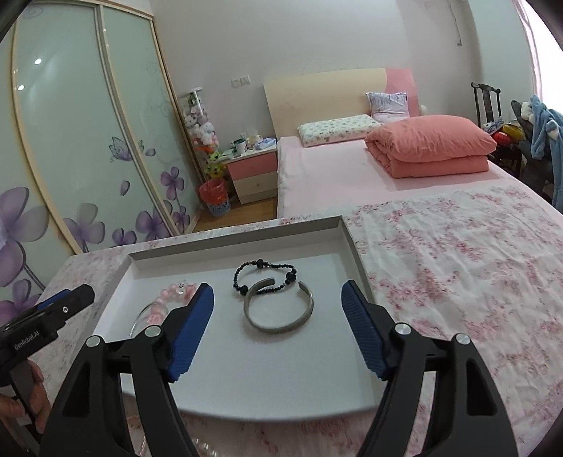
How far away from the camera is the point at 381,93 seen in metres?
1.631

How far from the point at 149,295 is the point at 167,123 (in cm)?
195.5

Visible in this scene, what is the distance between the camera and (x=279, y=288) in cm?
23.0

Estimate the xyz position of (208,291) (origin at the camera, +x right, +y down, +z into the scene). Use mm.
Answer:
(-38, 33, 109)

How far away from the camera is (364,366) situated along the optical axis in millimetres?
143

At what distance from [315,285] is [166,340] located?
0.177 m

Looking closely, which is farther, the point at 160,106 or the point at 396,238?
the point at 160,106

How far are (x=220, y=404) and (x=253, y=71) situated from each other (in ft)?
7.354

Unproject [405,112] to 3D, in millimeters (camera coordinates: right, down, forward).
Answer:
(1155, -1073, 1651)

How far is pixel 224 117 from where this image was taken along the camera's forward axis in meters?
1.939

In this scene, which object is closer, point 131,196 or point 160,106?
point 131,196

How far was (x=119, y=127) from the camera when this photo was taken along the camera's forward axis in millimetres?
1099

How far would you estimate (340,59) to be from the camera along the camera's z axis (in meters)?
1.600

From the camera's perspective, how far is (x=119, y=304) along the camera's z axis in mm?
250

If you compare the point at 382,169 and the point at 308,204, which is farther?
the point at 382,169

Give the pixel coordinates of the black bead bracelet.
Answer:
(266,277)

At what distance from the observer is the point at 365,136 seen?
60.70 inches

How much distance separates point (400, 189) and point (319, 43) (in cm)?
165.4

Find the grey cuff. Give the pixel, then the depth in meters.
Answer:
(279, 306), 0.214 meters
